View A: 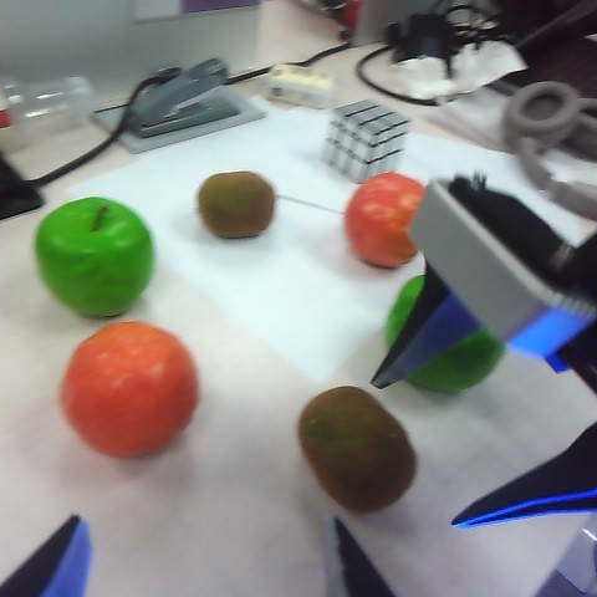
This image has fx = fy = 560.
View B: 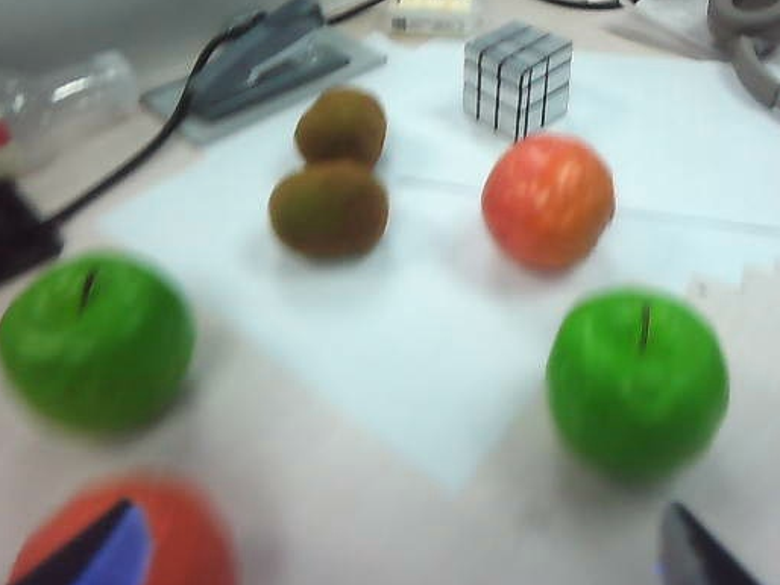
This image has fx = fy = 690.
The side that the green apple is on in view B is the left.
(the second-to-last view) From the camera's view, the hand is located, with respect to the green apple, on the right.
